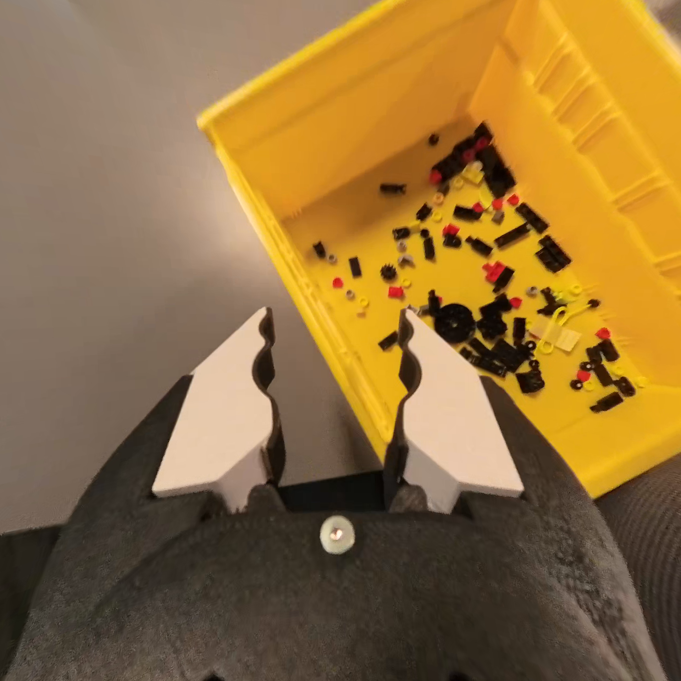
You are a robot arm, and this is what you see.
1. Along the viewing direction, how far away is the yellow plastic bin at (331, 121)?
7 inches
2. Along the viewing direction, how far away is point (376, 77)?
7 inches
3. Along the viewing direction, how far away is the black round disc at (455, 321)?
9 inches
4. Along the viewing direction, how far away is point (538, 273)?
9 inches
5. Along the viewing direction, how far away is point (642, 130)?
6 inches
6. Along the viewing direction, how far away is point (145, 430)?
3 inches
